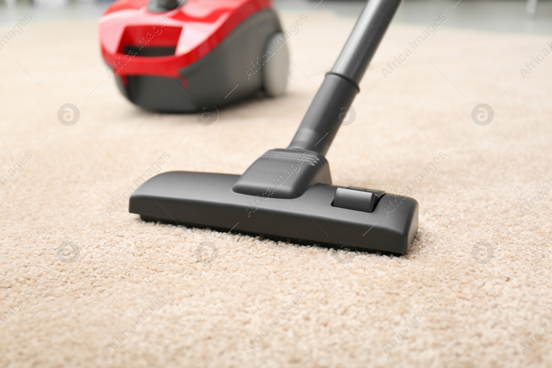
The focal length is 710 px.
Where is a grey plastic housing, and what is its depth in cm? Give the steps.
Pixel: (276, 213)
Opposite edges: (133, 196), (415, 231)
Span in the image = sqrt((415 - 133)**2 + (231 - 196)**2) = 284 px
Actual span ~ 27.5 cm
Distance from the camera = focal length * actual span / span in the image = 710 * 27.5 / 284 = 68.8 cm
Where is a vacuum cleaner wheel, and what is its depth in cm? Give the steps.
Pixel: (276, 66)
Opposite edges: (274, 96), (278, 32)
Span in the image = sqrt((278 - 274)**2 + (96 - 32)**2) = 64 px
Actual span ~ 11.1 cm
Distance from the camera = focal length * actual span / span in the image = 710 * 11.1 / 64 = 123.1 cm
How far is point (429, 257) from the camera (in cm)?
67.5
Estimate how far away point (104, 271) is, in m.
0.665
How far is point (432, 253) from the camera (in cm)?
68.1
